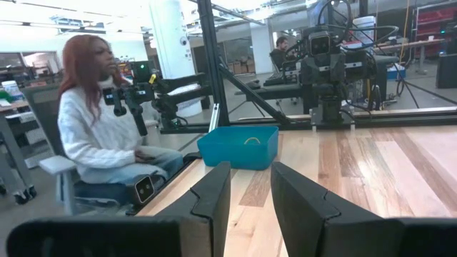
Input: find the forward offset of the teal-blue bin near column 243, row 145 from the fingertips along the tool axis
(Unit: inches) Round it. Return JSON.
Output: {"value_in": 15}
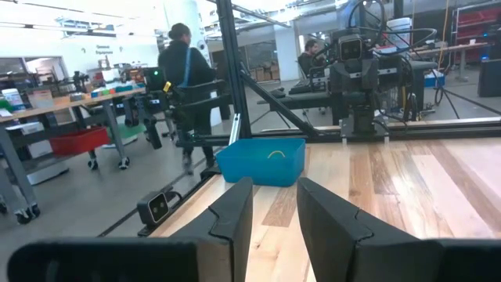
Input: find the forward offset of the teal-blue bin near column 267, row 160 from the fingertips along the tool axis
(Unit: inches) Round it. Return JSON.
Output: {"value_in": 15}
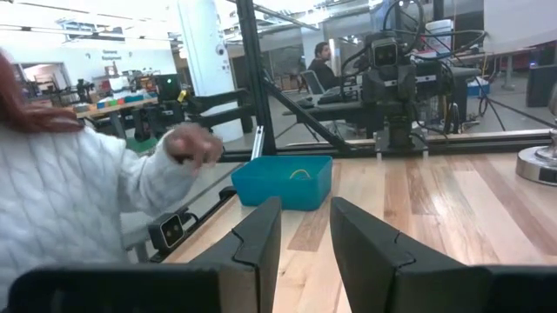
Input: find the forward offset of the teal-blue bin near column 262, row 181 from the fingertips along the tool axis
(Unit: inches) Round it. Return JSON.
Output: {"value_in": 16}
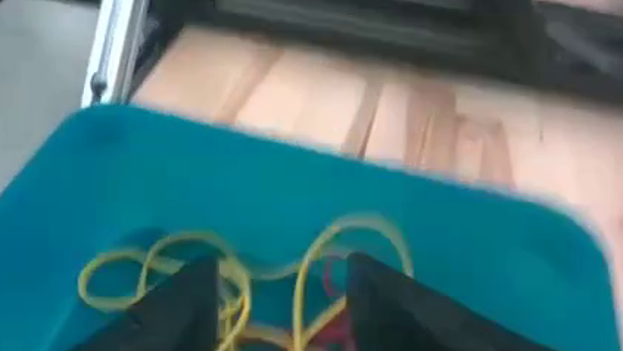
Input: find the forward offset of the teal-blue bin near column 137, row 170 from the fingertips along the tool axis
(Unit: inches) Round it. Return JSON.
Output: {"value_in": 4}
